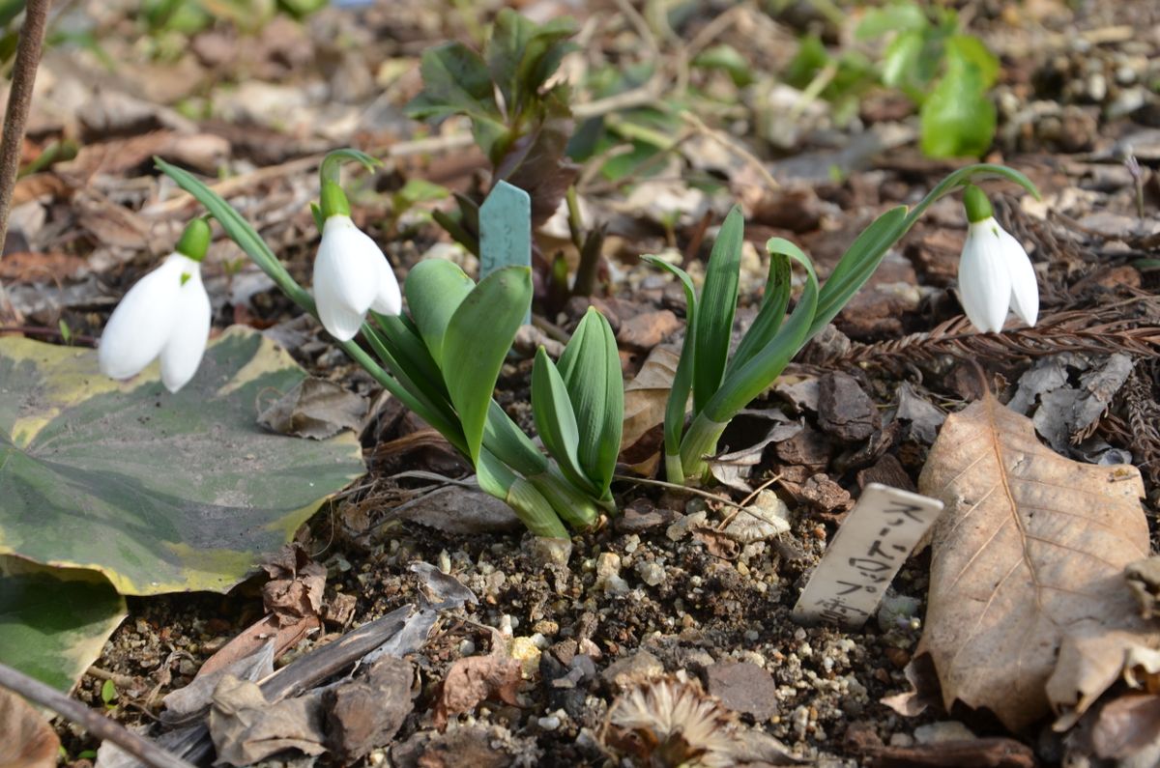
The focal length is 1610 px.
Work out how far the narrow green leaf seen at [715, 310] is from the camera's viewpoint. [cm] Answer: It's roughly 33.4 centimeters from the lens.
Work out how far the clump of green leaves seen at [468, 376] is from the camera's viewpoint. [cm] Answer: It's roughly 30.9 centimeters from the lens.
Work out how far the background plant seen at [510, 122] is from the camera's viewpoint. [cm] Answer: It's roughly 41.4 centimeters from the lens.
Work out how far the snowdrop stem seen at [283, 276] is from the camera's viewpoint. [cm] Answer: It's roughly 32.0 centimeters from the lens.
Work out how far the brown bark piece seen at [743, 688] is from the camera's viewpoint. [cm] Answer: It's roughly 30.9 centimeters from the lens.
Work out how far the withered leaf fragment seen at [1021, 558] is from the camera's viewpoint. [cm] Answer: It's roughly 31.4 centimeters from the lens.
